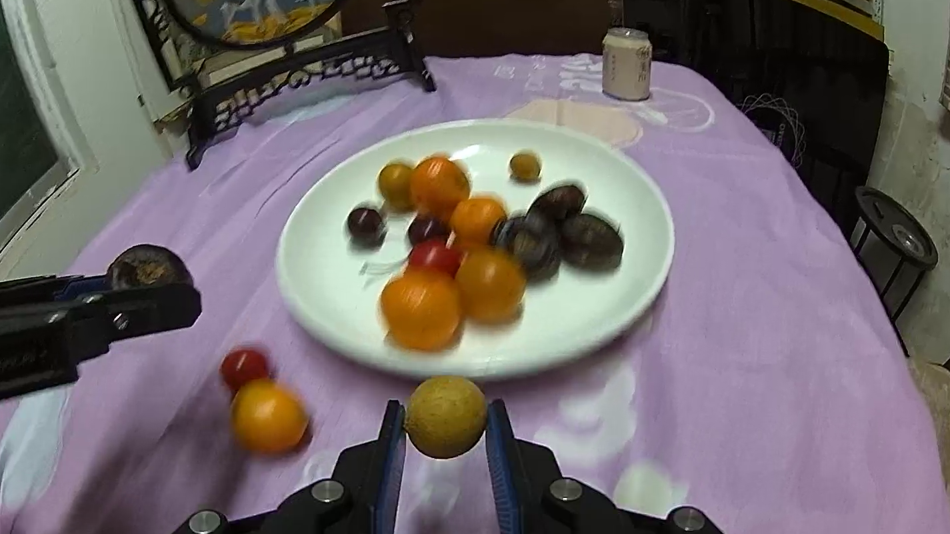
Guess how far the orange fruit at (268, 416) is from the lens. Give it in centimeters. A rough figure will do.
The depth is 18cm.
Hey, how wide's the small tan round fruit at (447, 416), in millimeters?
23mm wide.
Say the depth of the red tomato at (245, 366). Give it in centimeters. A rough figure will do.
20cm or so.
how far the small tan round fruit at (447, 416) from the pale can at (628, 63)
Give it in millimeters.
My estimate is 490mm.
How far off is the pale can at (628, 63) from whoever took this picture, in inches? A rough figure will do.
Maybe 16in.
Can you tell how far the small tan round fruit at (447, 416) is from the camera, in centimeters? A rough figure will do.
11cm, roughly.
